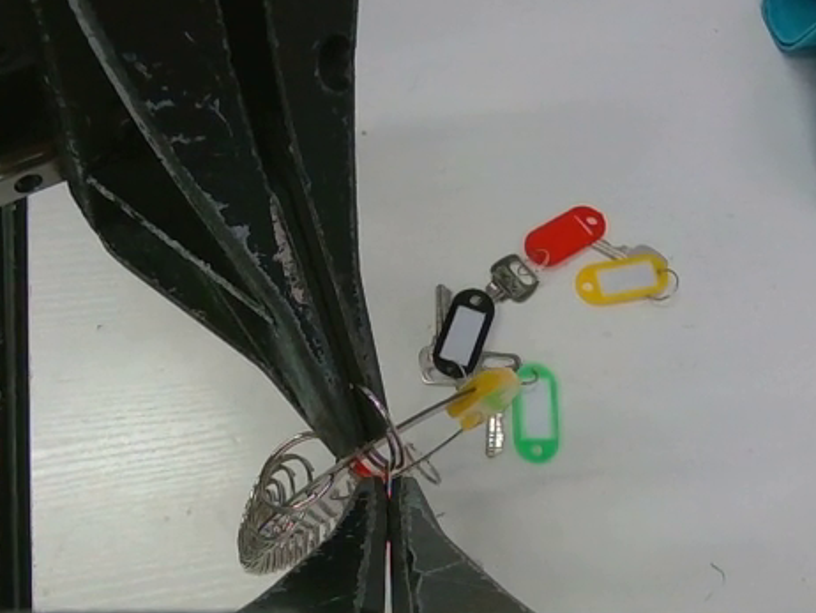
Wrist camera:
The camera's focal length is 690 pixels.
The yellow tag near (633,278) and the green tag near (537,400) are 3 inches apart.
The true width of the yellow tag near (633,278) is 1 inch.
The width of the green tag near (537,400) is 1 inch.
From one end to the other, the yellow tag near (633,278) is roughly 2 inches.
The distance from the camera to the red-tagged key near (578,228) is 14 inches.
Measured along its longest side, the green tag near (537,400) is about 2 inches.
